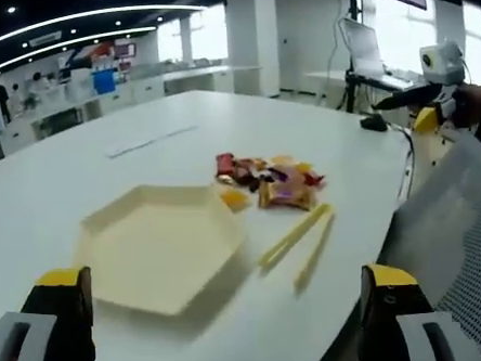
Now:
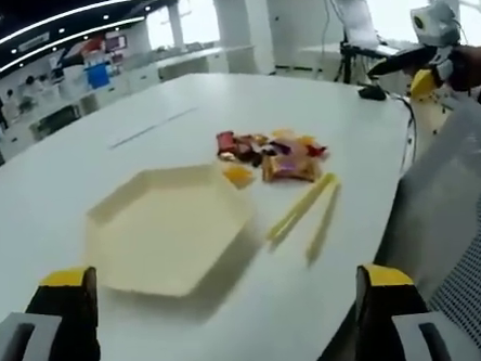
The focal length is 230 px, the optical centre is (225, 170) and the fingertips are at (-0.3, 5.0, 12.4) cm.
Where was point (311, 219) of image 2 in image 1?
[303, 248]
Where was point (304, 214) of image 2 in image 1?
[297, 242]
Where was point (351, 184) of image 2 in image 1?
[346, 215]
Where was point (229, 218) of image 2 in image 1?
[221, 242]
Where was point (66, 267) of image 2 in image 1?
[61, 267]
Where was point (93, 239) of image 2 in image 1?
[86, 248]
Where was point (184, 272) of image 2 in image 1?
[175, 292]
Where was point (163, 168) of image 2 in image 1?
[159, 185]
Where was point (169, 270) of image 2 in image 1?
[161, 288]
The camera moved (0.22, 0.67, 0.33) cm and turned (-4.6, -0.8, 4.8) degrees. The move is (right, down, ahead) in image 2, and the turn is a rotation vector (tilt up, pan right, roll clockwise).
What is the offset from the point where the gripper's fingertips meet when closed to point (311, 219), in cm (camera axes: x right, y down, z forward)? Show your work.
Match in image 1: (303, 248)
Lens distortion: small
Corrected for the turn = (303, 248) rotated by (4.6, 0.8, -4.8) degrees = (310, 222)
Shift in y = 222 − 219 = 3 px, too small to triangulate
Depth by eye ≈ 25.3 cm
Right of the camera ≈ 10.0 cm
Down from the camera ≈ 5.8 cm
From the fingertips = (right, down, depth) − fingertips = (10.0, 5.8, 25.3) − (-0.3, 5.0, 12.4) = (10.3, 0.8, 12.9) cm
Between the fingers? no
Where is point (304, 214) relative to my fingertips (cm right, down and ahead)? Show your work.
Match in image 1: (297, 242)
Lens distortion: small
Corrected for the turn = (297, 242) rotated by (4.6, 0.8, -4.8) degrees = (304, 216)
Shift in y = 216 − 214 = 2 px, too small to triangulate
Depth by eye ≈ 26.2 cm
Right of the camera ≈ 9.5 cm
Down from the camera ≈ 5.3 cm
From the fingertips = (right, down, depth) − fingertips = (9.5, 5.3, 26.2) − (-0.3, 5.0, 12.4) = (9.8, 0.3, 13.8) cm
Between the fingers? no
